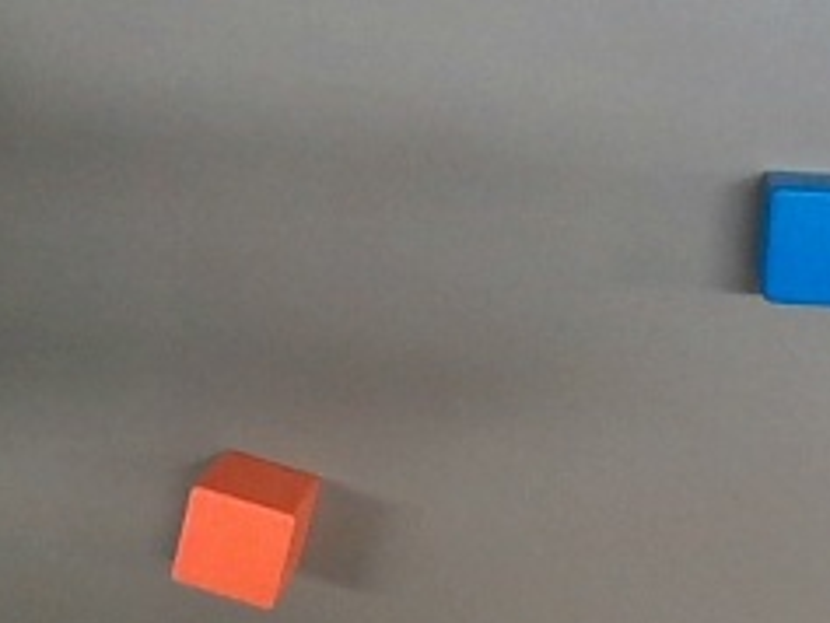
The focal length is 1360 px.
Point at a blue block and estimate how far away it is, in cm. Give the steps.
Position in the image: (828, 225)
Endpoints: (824, 176), (824, 302)
Size in pixels = 302 - 176 = 126 px
Real size ≈ 5.3 cm
Depth = focal length × real size / size in pixels = 1360 × 5.3 / 126 = 57.2 cm
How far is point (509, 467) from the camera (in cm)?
65.4
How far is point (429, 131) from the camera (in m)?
0.616
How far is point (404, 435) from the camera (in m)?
0.654
